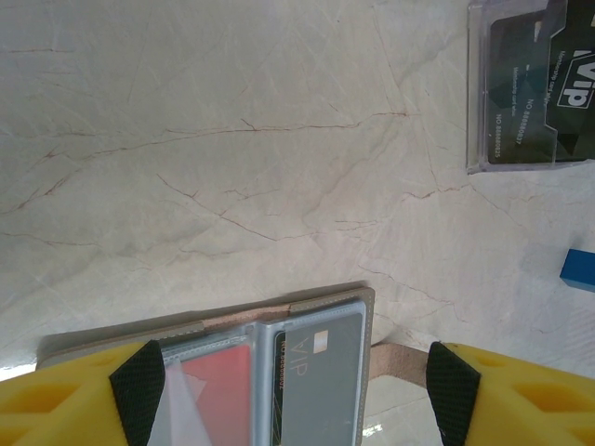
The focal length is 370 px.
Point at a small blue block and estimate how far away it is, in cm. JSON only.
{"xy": [577, 273], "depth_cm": 35.5}
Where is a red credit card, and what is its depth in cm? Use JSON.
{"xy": [221, 397], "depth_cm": 15.7}
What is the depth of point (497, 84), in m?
0.238
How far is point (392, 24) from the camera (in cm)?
19.1
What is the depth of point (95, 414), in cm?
6.3
